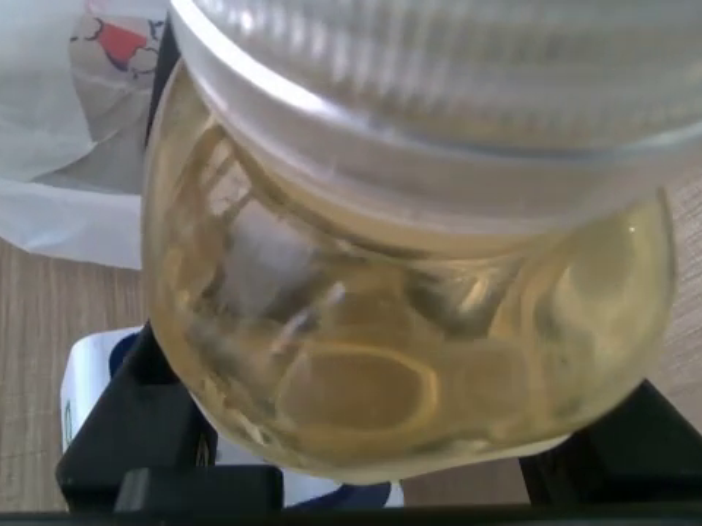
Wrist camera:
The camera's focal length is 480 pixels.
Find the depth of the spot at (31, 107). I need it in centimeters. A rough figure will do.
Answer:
The spot at (31, 107) sits about 27cm away.
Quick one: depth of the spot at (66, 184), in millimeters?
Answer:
It's about 254mm away.
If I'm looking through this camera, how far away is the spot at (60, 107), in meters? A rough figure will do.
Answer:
Maybe 0.29m.
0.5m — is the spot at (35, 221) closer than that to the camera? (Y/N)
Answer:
Y.
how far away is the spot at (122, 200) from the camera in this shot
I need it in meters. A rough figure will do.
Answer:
Around 0.21m.
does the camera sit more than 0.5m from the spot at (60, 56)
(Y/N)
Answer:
N.
